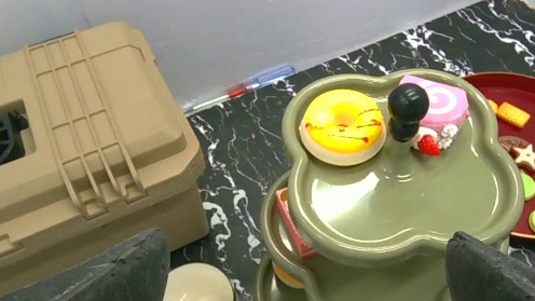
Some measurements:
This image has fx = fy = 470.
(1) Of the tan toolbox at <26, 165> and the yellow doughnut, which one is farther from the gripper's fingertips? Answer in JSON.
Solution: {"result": "tan toolbox"}
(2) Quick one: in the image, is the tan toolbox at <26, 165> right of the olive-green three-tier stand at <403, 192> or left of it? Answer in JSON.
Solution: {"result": "left"}
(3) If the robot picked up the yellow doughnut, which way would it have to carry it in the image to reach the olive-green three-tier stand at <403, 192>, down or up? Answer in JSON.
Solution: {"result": "down"}
